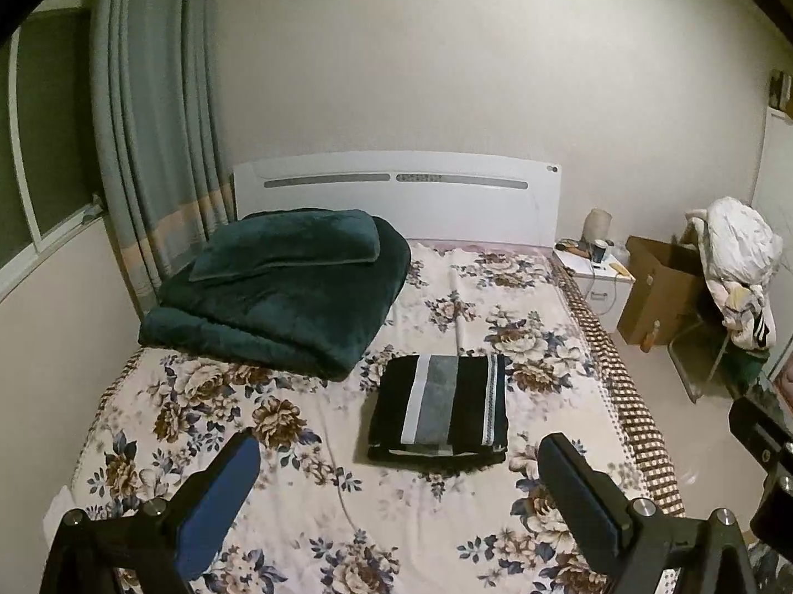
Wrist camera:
To fit around the striped garment located at [439, 410], the fingers should spread 272 millimetres.
Of the striped garment located at [439, 410] and the floral blanket located at [414, 575], the one with the larger depth is the striped garment.
